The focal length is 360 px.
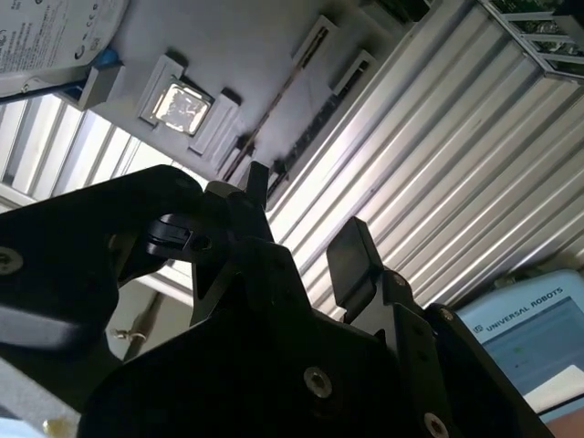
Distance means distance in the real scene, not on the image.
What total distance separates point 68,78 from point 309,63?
6.45 inches

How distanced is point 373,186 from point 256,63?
0.476ft

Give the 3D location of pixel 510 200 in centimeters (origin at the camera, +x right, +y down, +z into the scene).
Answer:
(20.5, -1.7, 33.4)

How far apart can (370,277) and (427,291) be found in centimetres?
29.6

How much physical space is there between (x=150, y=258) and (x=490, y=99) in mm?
298

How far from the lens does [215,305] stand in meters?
0.092

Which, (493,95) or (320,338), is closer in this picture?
(320,338)

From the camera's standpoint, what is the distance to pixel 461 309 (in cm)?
37.2

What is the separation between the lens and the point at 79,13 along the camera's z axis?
199mm

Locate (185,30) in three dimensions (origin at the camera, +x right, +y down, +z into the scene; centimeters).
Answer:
(-7.6, -13.5, 25.6)

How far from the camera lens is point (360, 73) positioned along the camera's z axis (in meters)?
0.252

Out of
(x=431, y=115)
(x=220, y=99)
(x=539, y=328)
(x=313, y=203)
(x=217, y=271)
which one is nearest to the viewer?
(x=217, y=271)

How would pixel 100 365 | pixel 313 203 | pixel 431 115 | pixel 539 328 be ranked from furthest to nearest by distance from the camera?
pixel 539 328 > pixel 313 203 > pixel 431 115 > pixel 100 365

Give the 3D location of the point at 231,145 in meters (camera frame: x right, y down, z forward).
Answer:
(-0.049, -0.059, 0.294)

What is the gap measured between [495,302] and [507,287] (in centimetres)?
1.9

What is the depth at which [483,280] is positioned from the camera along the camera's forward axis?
1.250 feet

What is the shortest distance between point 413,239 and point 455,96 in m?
0.137

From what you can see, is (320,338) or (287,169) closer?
(320,338)

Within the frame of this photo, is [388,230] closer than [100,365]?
No

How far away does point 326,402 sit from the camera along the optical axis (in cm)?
6.1

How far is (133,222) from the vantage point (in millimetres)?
86

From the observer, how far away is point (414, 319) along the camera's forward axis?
0.308ft

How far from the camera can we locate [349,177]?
1.057 feet
